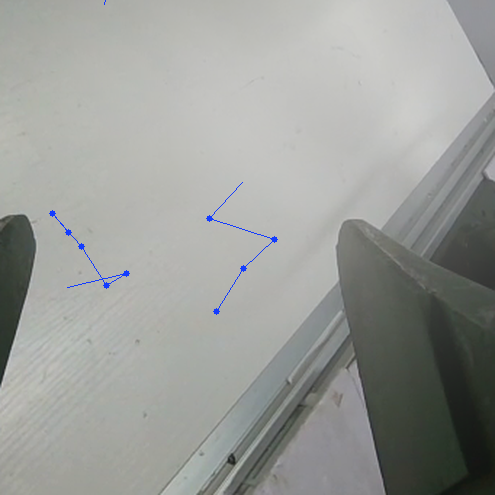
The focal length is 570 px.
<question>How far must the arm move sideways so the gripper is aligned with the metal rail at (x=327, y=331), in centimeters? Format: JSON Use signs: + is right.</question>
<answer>{"right_cm": 9.2}</answer>
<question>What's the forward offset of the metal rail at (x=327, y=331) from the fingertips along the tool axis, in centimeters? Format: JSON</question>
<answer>{"value_cm": 8.1}</answer>
